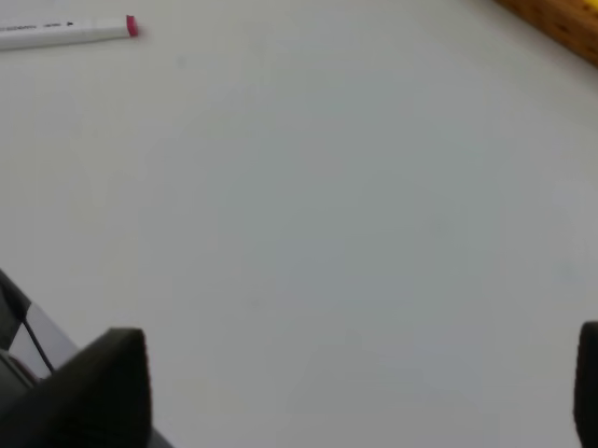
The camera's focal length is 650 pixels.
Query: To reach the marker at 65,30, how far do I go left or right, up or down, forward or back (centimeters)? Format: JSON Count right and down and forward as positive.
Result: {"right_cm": -20, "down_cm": 0, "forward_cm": 38}
